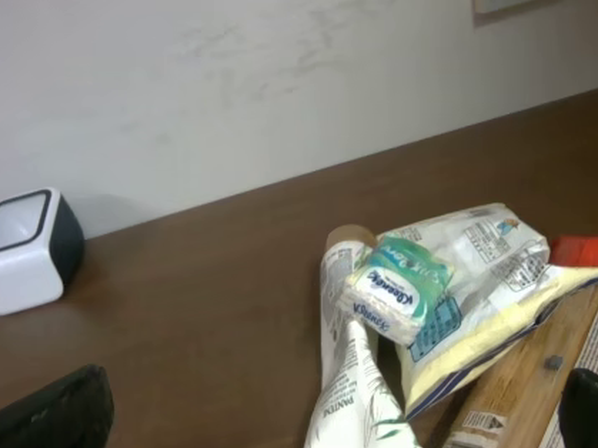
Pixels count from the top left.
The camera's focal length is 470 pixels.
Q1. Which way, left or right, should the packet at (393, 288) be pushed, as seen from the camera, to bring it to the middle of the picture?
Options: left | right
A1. left

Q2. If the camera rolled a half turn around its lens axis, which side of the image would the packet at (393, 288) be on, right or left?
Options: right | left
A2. left

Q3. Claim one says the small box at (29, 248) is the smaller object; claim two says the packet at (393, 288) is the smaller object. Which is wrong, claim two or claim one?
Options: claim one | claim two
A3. claim one

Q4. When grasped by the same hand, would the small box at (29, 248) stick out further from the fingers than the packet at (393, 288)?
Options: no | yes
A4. yes

